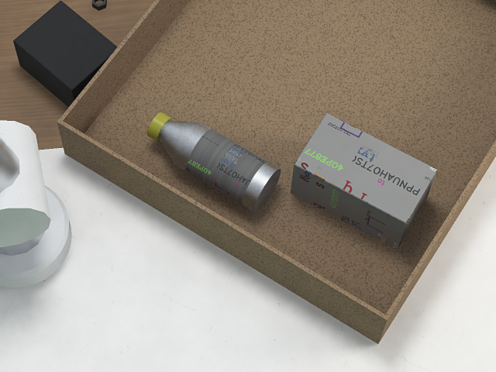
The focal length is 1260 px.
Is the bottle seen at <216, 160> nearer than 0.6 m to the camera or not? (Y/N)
N
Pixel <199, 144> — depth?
1.33 m
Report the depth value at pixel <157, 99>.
1.42 m
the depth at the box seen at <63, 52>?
1.38 m
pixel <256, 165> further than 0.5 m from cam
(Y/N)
Y
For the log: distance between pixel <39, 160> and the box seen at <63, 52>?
0.19 m
